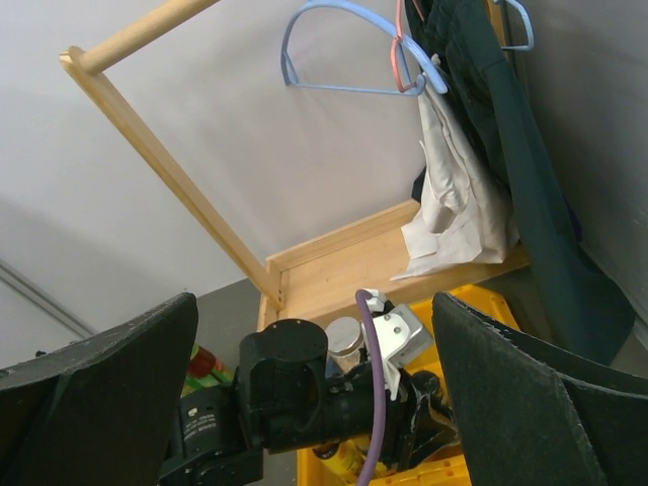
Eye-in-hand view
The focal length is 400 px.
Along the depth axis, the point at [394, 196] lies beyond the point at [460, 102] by 44.3 centimetres.
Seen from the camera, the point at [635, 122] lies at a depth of 43.2 centimetres.
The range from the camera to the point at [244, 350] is 31.8 centimetres.
